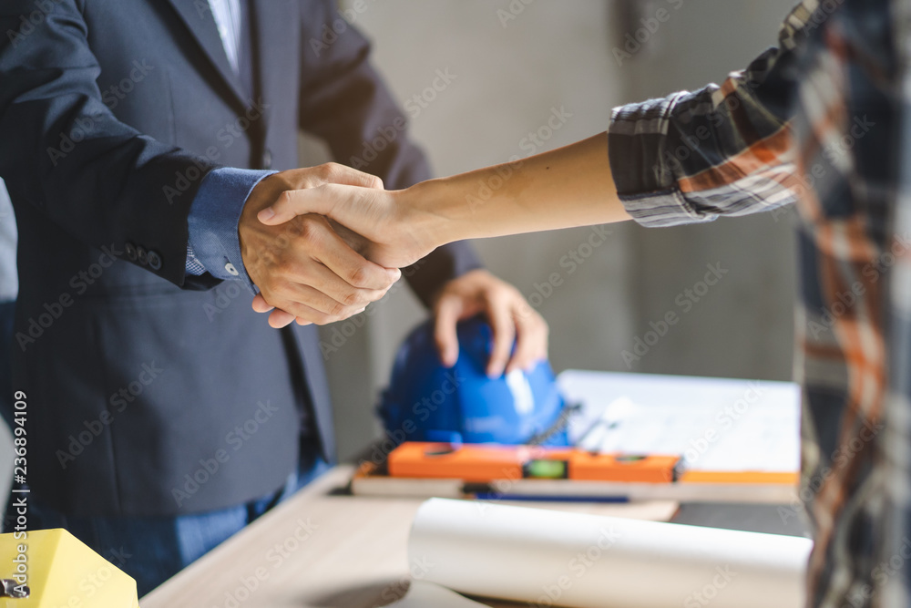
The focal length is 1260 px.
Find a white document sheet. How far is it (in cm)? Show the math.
Position in the image: (689, 418)
Edges: (563, 395), (798, 433)
Size in pixels = √((798 - 563)² + (433 - 395)²) = 238 px
Physical size ≈ 33.7 cm
Distance = focal length × physical size / size in pixels = 1260 × 33.7 / 238 = 178.4 cm
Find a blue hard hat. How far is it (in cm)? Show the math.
Position in the image: (469, 395)
Edges: (391, 380), (562, 413)
Size in pixels = √((562 - 391)² + (413 - 380)²) = 174 px
Physical size ≈ 23.5 cm
Distance = focal length × physical size / size in pixels = 1260 × 23.5 / 174 = 170.2 cm
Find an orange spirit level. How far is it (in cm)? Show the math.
Position in the image: (525, 463)
Edges: (388, 460), (675, 468)
Size in pixels = √((675 - 388)² + (468 - 460)²) = 287 px
Physical size ≈ 35.5 cm
Distance = focal length × physical size / size in pixels = 1260 × 35.5 / 287 = 155.9 cm
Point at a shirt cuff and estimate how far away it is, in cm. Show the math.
Position in the image: (648, 166)
Edges: (629, 104), (666, 225)
Size in pixels = √((666 - 629)² + (225 - 104)²) = 127 px
Physical size ≈ 12.7 cm
Distance = focal length × physical size / size in pixels = 1260 × 12.7 / 127 = 126.0 cm
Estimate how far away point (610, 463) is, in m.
1.519
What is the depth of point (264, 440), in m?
1.633
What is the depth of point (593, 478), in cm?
152.5
